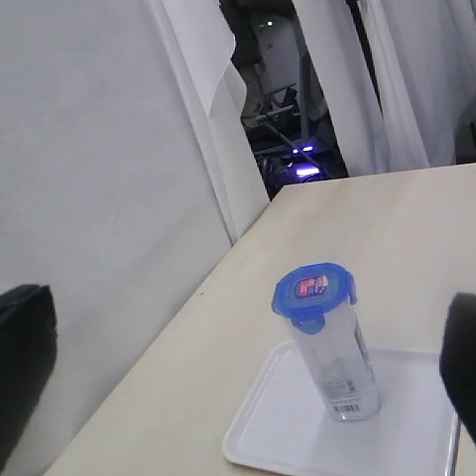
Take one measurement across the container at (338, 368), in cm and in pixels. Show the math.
Real size ≈ 18.8 cm
Edges: (306, 265), (341, 420)
Apparent size = √((341 - 306)² + (420 - 265)²) = 159 px
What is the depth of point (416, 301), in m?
0.707
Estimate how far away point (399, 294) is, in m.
0.735
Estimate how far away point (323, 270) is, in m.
0.525
